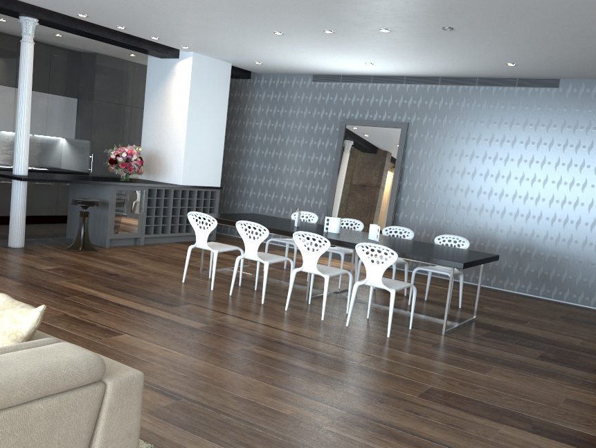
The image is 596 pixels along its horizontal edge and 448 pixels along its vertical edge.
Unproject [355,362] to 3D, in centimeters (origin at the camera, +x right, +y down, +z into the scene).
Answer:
(45, 107, 474)

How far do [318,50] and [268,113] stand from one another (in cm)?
286

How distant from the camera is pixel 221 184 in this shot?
1166 cm

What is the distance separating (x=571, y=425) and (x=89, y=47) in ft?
30.4

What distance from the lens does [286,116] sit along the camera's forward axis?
10804 millimetres

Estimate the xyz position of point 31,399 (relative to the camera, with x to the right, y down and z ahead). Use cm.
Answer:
(-88, 58, 203)

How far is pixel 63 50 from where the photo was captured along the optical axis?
1069cm

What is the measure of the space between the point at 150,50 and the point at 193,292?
4388 millimetres

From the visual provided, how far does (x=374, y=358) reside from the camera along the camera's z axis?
16.1 ft

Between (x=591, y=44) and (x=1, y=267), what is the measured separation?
6648 millimetres

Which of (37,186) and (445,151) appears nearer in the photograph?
(445,151)

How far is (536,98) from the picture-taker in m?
8.49

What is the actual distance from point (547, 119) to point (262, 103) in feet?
16.2

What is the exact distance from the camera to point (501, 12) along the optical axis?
5.48 meters

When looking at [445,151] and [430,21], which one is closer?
[430,21]

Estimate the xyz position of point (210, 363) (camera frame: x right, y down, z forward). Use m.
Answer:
(-0.62, 0.99, 4.37)

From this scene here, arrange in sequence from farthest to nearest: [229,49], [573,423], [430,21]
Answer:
1. [229,49]
2. [430,21]
3. [573,423]

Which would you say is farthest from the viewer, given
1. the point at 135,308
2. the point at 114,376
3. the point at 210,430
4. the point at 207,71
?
the point at 207,71

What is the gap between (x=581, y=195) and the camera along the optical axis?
8196mm

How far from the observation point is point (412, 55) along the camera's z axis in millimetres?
7911

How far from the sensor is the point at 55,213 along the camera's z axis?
34.5 ft

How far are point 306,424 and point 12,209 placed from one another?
5935 mm

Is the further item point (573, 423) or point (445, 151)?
point (445, 151)
